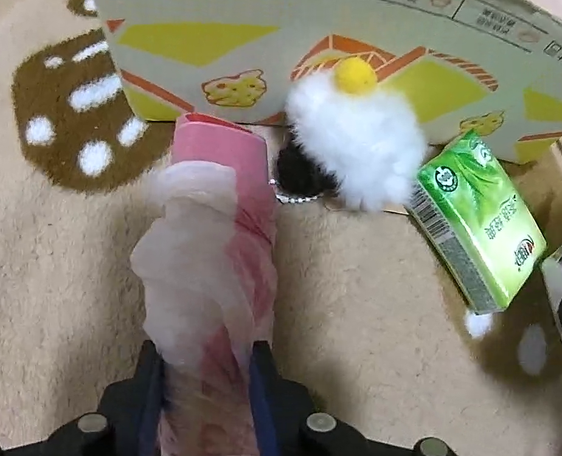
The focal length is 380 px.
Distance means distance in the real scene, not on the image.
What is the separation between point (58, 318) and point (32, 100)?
122mm

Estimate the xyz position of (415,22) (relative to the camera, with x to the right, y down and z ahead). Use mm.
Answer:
(51, -73, 114)

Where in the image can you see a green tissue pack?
[479, 230]

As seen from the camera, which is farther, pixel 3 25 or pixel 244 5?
pixel 3 25

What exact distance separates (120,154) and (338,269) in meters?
0.12

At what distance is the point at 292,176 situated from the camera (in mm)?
163

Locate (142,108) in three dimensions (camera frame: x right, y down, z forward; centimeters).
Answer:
(-6.3, -5.8, 16.4)

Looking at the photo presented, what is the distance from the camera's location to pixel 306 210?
17.1 cm

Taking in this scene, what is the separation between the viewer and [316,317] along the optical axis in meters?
0.15

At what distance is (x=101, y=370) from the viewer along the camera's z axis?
0.432ft

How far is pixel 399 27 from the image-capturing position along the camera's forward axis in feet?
0.38

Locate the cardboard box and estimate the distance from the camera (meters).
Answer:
[333, 17], 0.115 meters

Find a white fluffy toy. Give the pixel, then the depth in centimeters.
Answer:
[357, 144], 13.3 centimeters

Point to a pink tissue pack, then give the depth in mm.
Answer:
(224,273), 118 mm

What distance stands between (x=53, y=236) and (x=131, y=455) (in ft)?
0.40

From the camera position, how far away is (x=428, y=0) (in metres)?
0.10

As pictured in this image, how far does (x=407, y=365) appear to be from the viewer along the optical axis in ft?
0.51

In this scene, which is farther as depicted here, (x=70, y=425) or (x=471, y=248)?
(x=471, y=248)

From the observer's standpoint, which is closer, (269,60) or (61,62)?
(269,60)

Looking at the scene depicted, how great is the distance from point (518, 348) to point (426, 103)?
0.447 feet

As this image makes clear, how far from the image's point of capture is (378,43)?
0.415ft
